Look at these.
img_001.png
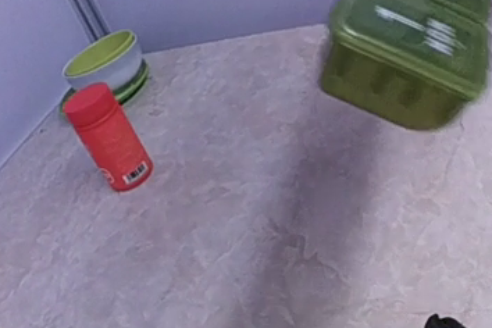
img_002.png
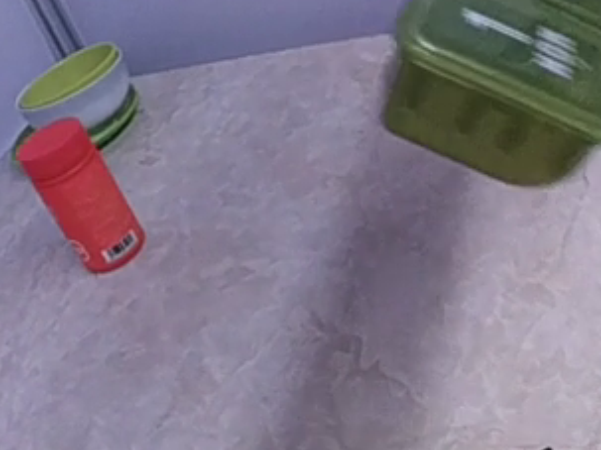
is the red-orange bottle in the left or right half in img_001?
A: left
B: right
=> A: left
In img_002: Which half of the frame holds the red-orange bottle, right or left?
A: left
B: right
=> A: left
